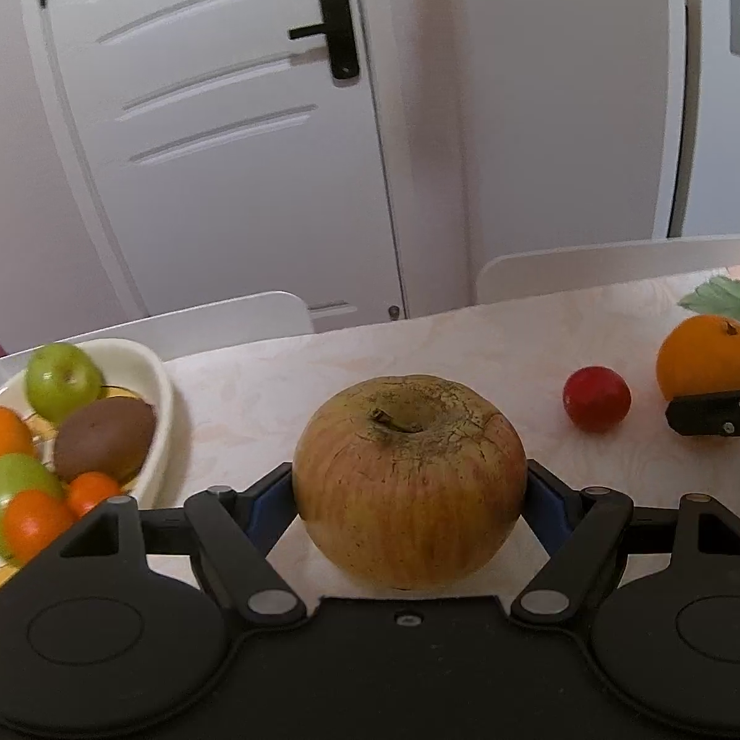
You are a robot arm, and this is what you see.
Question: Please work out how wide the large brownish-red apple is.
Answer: About 64 mm

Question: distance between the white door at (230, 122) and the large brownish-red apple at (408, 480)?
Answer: About 1084 mm

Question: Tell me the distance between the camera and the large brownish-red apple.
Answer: About 108 mm

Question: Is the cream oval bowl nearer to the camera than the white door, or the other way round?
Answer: The cream oval bowl

